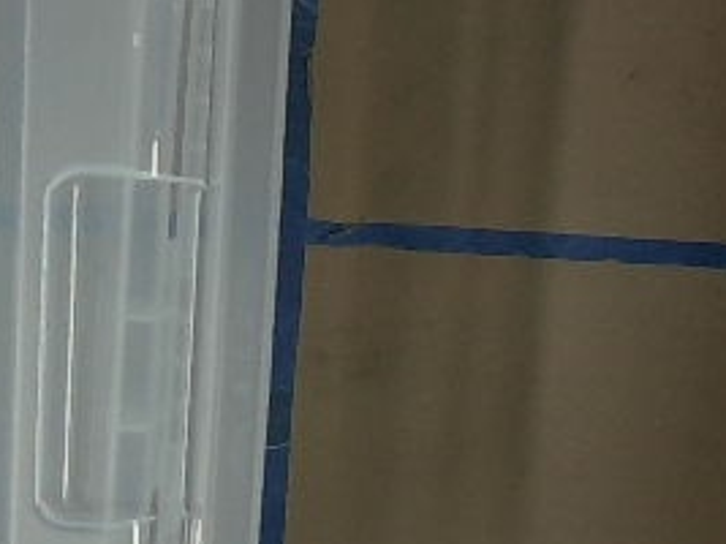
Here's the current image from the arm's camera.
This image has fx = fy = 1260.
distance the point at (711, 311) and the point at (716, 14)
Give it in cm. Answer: roughly 11.2 centimeters
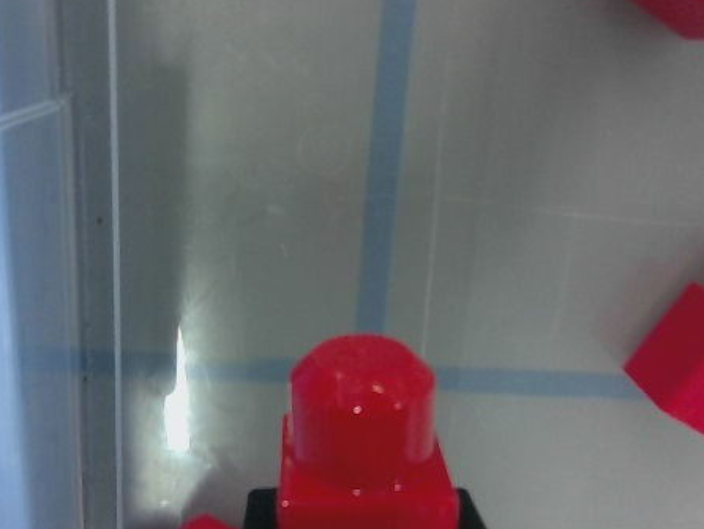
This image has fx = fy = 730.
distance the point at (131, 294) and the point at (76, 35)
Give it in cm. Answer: roughly 8.3 centimeters
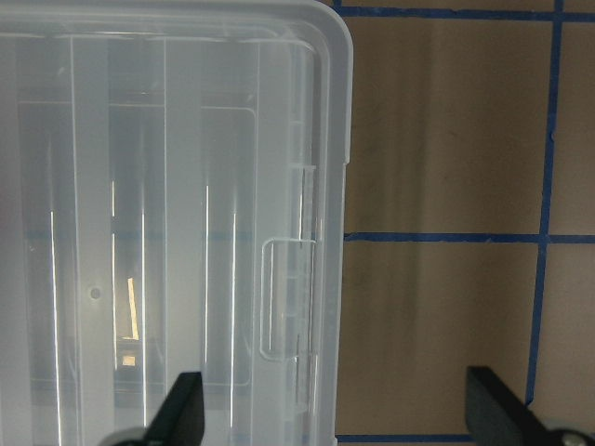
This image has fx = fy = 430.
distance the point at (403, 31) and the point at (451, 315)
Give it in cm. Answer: roughly 31.5 centimeters
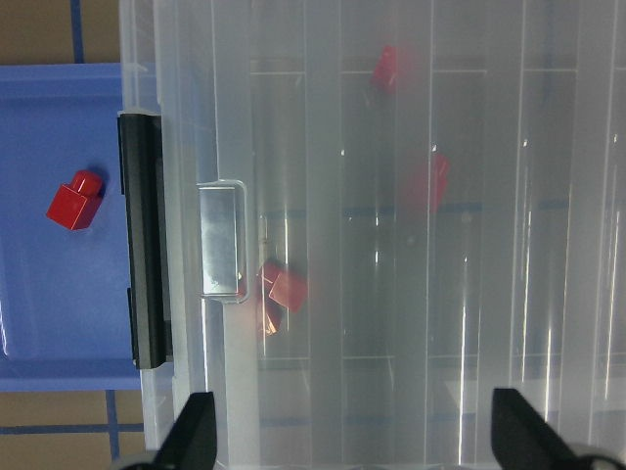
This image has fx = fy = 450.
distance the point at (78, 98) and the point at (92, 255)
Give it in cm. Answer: roughly 16.3 centimeters
